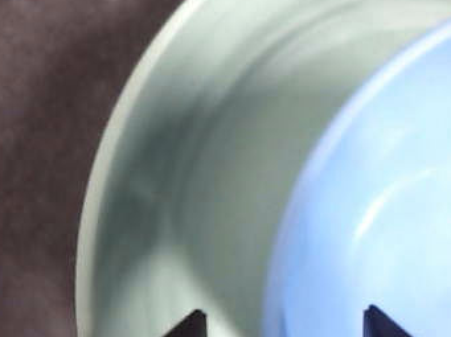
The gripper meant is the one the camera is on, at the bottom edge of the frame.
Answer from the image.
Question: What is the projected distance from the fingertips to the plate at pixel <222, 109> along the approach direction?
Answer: roughly 5.0cm

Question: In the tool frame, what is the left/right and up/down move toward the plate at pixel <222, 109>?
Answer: left by 1.8cm, up by 3.3cm

